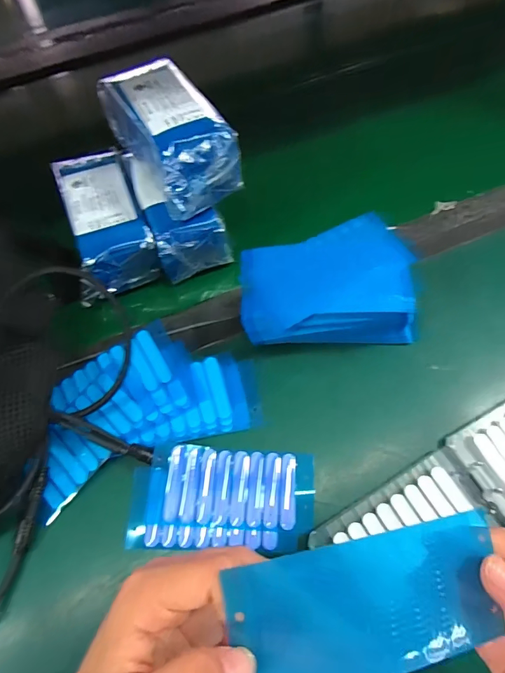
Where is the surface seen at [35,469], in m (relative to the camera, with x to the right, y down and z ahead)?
(-0.156, 0.095, 0.287)

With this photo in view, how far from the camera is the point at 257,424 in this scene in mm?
316

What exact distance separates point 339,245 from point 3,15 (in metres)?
2.007

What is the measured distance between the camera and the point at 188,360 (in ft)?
1.066

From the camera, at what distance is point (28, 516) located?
285 mm

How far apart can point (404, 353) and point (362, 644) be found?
0.726 ft

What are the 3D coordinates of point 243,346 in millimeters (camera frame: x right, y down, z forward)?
(-7, 8, 335)

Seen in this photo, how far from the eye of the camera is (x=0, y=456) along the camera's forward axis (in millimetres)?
272

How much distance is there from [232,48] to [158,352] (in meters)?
0.610

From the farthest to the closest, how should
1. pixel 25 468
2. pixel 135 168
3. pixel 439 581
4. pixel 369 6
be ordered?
pixel 369 6, pixel 135 168, pixel 25 468, pixel 439 581

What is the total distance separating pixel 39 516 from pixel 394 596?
24.5cm

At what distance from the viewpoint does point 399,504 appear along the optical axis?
0.276 m

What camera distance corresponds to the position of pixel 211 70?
2.259 ft

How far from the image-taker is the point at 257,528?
11.24 inches

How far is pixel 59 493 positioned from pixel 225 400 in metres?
0.141

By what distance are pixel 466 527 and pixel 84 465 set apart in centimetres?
25.2

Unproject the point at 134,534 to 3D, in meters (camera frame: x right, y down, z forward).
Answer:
(-0.084, 0.141, 0.284)

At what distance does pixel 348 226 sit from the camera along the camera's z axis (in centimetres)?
31.1

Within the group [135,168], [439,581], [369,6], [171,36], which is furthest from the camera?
[369,6]

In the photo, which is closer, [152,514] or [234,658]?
[234,658]

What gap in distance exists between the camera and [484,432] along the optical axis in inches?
11.59

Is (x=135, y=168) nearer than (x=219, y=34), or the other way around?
(x=135, y=168)
